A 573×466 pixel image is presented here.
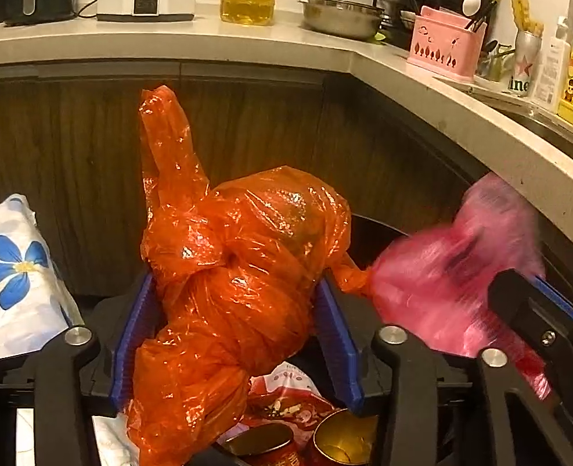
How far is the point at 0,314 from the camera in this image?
229 millimetres

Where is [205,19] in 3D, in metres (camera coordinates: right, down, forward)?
(-0.213, -0.588, 0.849)

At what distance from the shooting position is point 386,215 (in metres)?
0.623

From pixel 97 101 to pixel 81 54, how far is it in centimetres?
10.2

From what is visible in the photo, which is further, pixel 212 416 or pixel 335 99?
pixel 335 99

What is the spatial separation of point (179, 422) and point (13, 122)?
755mm

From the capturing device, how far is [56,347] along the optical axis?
0.064m

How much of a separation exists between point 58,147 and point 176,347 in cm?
71.6

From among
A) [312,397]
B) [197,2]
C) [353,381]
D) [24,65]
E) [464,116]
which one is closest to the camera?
[353,381]

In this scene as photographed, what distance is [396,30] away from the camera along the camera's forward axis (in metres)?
1.022

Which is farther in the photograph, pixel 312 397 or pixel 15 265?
pixel 312 397

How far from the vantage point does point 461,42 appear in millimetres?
578

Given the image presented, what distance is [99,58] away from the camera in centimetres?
53.0

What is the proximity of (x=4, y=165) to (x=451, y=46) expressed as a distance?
98.7cm

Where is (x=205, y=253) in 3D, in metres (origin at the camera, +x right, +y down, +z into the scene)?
(-0.022, 0.006, 0.095)

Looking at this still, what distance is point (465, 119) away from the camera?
1.256 ft

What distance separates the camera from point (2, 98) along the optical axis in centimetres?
51.3

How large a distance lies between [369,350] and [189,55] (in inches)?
24.83

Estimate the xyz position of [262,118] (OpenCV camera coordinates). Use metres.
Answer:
(-0.047, -0.232, 0.706)

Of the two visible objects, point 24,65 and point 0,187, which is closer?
point 24,65

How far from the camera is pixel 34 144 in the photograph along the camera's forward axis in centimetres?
59.5

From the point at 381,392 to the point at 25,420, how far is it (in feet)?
0.768

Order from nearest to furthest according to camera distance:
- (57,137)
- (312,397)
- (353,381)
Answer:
(353,381), (312,397), (57,137)
